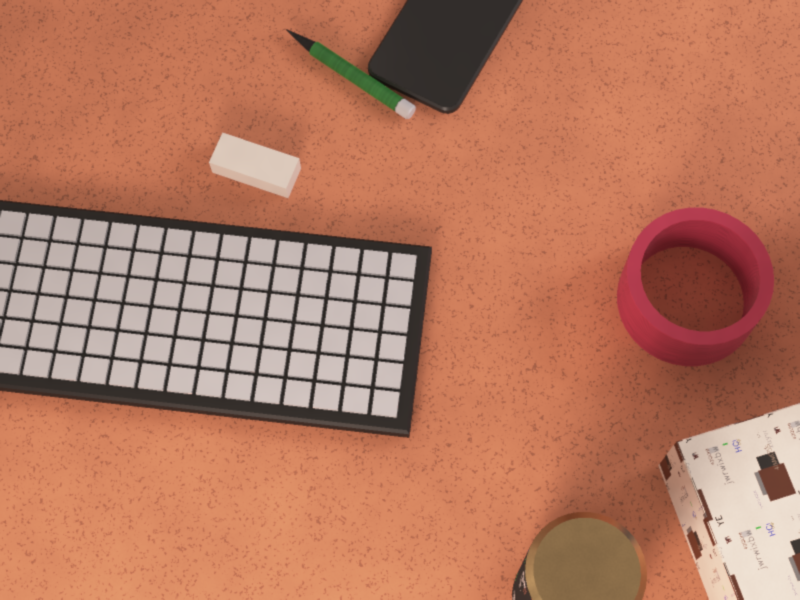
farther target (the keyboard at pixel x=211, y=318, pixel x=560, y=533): keyboard at pixel x=211, y=318
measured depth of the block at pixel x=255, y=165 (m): 0.944
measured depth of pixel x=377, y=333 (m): 0.906
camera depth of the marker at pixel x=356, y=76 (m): 0.973
